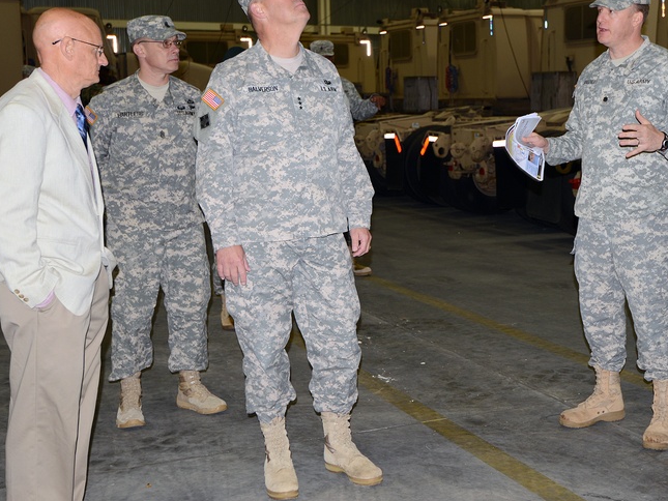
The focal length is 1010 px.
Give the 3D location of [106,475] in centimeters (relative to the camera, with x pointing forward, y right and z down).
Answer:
(404, -90, 89)

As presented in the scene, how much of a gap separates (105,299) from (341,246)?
0.91m

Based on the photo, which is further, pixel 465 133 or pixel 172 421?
pixel 465 133

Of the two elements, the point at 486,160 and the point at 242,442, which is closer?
the point at 242,442

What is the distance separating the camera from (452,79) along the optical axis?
50.6ft

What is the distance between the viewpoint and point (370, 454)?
13.7 feet

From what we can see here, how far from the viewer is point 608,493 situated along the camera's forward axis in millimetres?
3658

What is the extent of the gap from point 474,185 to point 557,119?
198 cm

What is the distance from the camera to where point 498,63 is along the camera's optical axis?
47.9 feet

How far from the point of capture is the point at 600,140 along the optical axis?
415 centimetres

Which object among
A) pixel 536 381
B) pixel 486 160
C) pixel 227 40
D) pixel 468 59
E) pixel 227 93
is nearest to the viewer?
pixel 227 93

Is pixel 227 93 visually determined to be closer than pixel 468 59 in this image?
Yes

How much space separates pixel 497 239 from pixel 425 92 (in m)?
5.28

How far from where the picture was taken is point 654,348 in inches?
161

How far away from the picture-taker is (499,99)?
14.6m

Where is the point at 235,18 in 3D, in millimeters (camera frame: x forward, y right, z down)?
(25542, -2451, -5817)

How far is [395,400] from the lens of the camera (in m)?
4.98

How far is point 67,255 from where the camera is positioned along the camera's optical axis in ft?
9.90

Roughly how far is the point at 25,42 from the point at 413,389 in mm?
12938

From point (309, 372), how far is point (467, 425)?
1.31m

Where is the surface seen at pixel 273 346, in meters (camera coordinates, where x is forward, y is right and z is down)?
(3.72, -0.22, 0.35)

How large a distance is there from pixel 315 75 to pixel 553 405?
208cm

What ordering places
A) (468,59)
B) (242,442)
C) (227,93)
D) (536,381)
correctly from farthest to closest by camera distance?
(468,59), (536,381), (242,442), (227,93)
